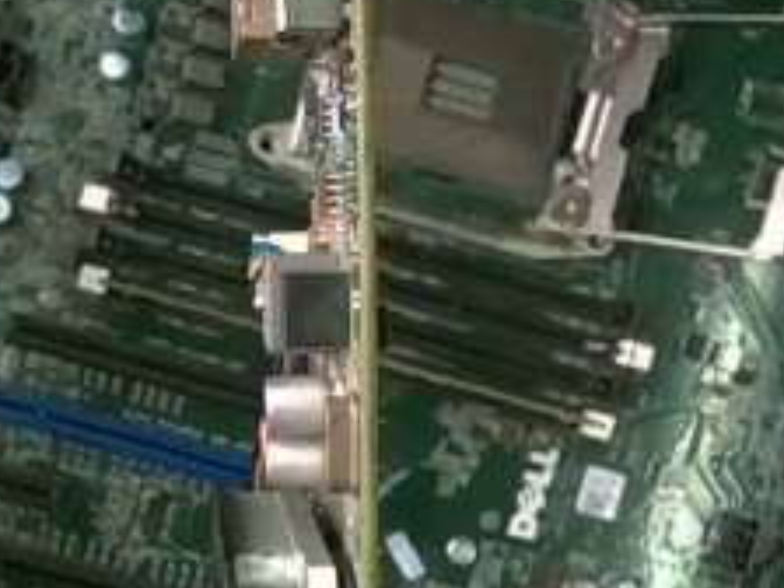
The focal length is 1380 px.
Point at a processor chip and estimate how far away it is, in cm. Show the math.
Position in the image: (477, 78)
Edges: (442, 173), (490, 8)
Apparent size = √((490 - 442)² + (173 - 8)²) = 172 px
Real size ≈ 4.7 cm
Distance from the camera = focal length · real size / apparent size = 1380 · 4.7 / 172 = 37.7 cm
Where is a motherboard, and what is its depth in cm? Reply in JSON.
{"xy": [680, 113], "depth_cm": 37.9}
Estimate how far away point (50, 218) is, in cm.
37.6
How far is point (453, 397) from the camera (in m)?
0.379
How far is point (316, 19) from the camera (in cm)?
14.3
